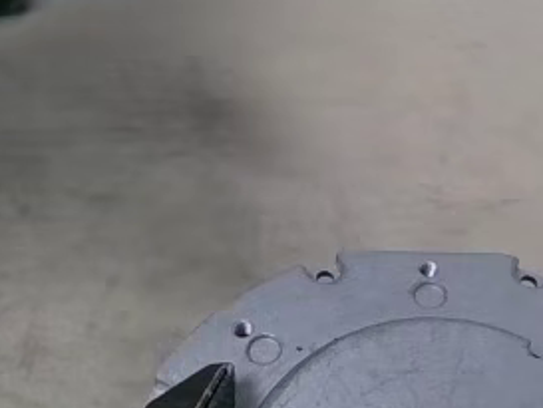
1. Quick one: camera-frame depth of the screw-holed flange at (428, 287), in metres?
roughly 0.112 metres
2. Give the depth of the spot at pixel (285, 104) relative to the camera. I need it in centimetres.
roughly 17.4 centimetres
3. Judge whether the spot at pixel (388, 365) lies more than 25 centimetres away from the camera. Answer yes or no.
no
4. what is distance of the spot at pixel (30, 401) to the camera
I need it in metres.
roughly 0.128 metres
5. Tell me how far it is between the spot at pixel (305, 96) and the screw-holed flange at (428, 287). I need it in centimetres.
roughly 7.5 centimetres
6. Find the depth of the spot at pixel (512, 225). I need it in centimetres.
roughly 15.2 centimetres
